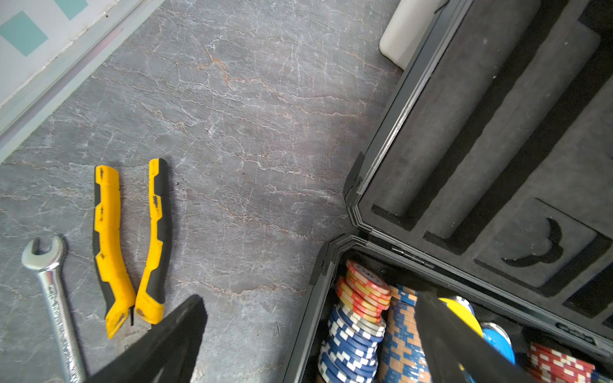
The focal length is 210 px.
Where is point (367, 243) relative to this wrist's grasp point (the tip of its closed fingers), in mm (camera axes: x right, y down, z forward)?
(49, -5, 85)

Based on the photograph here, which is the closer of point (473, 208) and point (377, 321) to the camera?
point (377, 321)

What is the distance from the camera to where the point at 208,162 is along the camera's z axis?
212 millimetres

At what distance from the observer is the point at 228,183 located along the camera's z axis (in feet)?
0.694

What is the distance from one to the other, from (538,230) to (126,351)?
0.947 ft

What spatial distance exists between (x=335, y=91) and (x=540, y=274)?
0.274m

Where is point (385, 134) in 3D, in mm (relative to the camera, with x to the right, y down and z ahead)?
(58, -37, 162)

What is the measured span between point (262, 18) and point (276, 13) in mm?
22

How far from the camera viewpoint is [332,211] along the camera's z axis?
230 millimetres

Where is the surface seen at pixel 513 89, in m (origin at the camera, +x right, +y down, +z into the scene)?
(0.140, -0.062, 0.146)

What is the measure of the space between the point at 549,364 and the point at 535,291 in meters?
0.066

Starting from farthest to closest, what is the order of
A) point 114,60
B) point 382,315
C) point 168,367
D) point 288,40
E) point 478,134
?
point 288,40 → point 114,60 → point 382,315 → point 478,134 → point 168,367

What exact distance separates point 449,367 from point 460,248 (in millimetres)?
135

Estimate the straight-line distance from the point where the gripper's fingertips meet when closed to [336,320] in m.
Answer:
0.080

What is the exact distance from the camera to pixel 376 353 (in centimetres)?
17.2

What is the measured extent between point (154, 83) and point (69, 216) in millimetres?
135

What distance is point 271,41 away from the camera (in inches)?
10.65

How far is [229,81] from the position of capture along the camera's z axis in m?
0.241

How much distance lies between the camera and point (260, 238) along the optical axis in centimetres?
20.5

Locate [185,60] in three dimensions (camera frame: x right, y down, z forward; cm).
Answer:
(-13.5, -13.0, 23.5)

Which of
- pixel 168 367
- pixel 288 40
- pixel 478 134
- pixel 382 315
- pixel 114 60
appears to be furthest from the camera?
pixel 288 40

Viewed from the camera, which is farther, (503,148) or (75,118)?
(75,118)

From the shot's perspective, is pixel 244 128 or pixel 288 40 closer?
pixel 244 128

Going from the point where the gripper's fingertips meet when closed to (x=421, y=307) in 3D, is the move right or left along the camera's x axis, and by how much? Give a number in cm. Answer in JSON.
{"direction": "right", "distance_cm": 4.8}

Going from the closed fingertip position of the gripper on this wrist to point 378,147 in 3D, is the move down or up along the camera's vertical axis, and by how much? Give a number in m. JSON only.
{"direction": "up", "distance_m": 0.078}

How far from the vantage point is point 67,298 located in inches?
6.30

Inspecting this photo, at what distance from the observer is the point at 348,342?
5.90 inches
